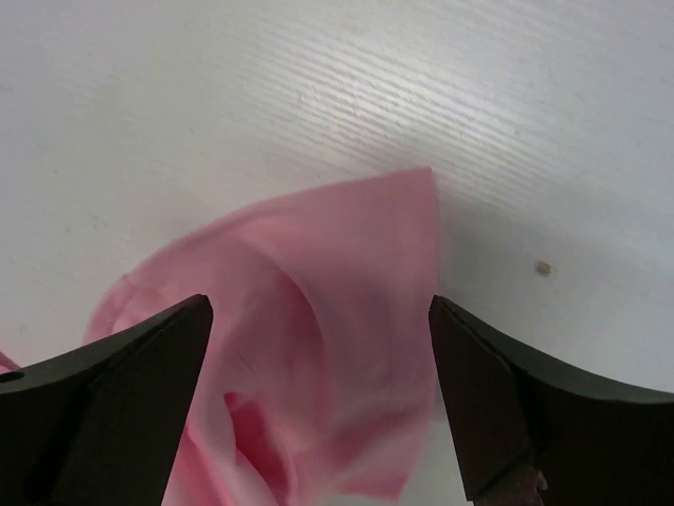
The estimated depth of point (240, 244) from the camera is 17.9 cm.
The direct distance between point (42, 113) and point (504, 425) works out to 21.5 cm.
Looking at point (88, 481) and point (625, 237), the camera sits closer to point (88, 481).
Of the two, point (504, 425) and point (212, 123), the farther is point (212, 123).
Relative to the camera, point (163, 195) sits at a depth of 18.0 cm.
